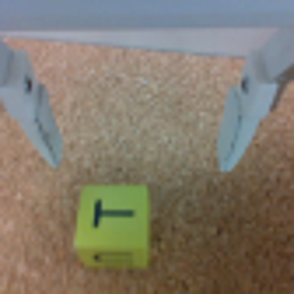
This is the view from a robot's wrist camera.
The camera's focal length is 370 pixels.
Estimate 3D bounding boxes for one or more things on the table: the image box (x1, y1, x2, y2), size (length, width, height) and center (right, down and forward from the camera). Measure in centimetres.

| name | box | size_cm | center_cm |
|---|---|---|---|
| yellow-green letter cube | [74, 186, 150, 270] | [3.6, 3.3, 3.5] | [-1.5, 4.5, 19.9] |

